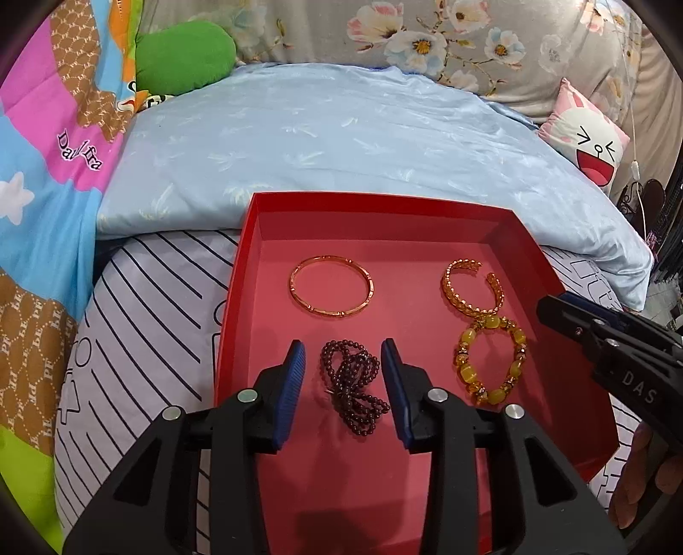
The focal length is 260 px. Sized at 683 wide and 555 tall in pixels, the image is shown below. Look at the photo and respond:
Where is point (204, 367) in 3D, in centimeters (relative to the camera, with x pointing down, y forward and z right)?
(5.8, 14.5, -8.8)

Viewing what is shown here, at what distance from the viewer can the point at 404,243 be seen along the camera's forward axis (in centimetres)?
22.9

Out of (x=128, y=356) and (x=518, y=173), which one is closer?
(x=128, y=356)

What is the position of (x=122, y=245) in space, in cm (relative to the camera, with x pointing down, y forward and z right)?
(-3.3, 19.7, -22.3)

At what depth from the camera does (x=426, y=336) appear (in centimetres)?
17.6

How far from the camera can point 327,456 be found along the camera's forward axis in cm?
12.0

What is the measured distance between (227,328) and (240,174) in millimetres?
157

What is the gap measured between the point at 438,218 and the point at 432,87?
72.2 centimetres

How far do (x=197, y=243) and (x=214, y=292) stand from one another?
5.9 centimetres

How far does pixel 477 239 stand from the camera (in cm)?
23.8

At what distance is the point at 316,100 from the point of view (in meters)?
0.398

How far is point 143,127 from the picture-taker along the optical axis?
304 millimetres

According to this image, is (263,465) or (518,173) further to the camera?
(518,173)

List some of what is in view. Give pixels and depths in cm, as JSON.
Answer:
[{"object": "pale blue quilt", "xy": [342, 141], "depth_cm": 28.4}]

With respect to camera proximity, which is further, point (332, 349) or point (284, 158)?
point (284, 158)

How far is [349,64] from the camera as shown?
677mm

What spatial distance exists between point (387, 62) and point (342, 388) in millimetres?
977

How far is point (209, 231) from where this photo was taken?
217 millimetres
